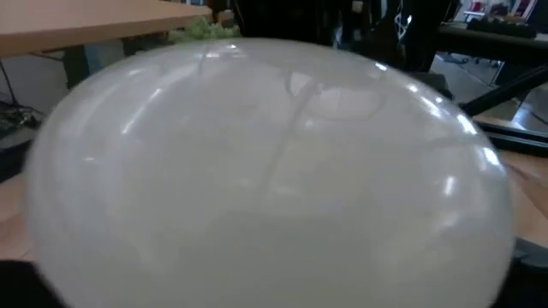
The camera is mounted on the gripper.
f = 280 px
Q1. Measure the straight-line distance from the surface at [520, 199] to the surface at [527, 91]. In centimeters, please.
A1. about 19.3 cm

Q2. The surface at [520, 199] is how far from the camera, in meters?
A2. about 0.360 m

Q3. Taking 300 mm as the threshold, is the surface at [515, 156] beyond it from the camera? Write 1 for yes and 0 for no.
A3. 1

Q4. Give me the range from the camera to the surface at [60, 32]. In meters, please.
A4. about 0.405 m

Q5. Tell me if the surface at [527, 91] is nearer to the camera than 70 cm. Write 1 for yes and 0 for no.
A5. 1

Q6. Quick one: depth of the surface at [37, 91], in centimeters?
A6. about 237.4 cm

